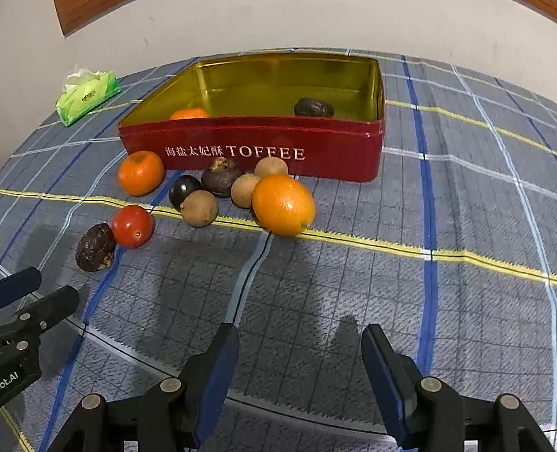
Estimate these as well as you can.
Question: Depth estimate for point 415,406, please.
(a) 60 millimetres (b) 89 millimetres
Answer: a

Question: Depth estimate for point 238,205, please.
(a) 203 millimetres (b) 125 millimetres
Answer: a

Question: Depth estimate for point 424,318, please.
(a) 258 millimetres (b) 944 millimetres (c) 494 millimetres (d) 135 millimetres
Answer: d

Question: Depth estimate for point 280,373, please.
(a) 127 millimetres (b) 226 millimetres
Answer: a

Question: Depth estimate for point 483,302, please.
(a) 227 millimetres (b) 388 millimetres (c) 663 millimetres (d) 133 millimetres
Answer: d

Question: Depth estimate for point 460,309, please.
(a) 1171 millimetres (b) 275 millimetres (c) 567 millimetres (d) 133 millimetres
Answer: d

